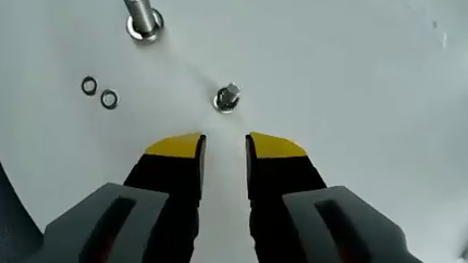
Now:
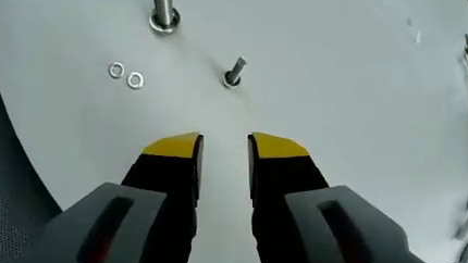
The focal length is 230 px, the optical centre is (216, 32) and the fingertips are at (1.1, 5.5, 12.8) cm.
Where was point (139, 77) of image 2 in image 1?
[114, 95]
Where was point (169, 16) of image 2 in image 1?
[149, 22]
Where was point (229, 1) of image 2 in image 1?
[227, 1]
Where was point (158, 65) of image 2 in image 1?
[136, 80]
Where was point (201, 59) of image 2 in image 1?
[190, 72]
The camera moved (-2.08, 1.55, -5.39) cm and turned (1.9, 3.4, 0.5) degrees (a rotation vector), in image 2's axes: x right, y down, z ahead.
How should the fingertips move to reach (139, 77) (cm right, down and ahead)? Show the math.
In image 1: (114, 95)
Lens distortion: too large to triangulate
Depth by eye ≈ 24.2 cm
Right of the camera ≈ -8.6 cm
Down from the camera ≈ 5.1 cm
From the fingertips = (right, down, depth) - fingertips = (-8.6, 5.1, 24.2) - (1.1, 5.5, 12.8) = (-9.7, -0.4, 11.4) cm
Would the fingertips close on that exact spot? no
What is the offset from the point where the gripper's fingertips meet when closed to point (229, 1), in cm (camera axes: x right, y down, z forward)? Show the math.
In image 1: (227, 1)
Lens distortion: small
Corrected for the turn = (227, 1) rotated by (-1.9, -3.4, -0.5) degrees = (213, 9)
Shift in x = 213 - 229 = -16 px
Pixels from centre = 213 - 216 = -3 px
Depth = (focal length × move right - pixels from centre × move ahead) / shift = (230 × (-2.08) - (-3) × (-5.39)) / (-16) = (-478.4 - 16.17) / (-16) = -494.57 / (-16) = 30.9 cm
Right of the camera = (x - centre x) × depth / focal length = (229 - 216) × 30.9 / 230 = 1.7 cm
Down from the camera = (y - centre y) × depth / focal length = (1 - 32) × 30.9 / 230 = -4.2 cm
From the fingertips = (right, down, depth) - fingertips = (1.7, -4.2, 30.9) - (1.1, 5.5, 12.8) = (0.6, -9.7, 18.1) cm
Would the fingertips close on that exact spot? no
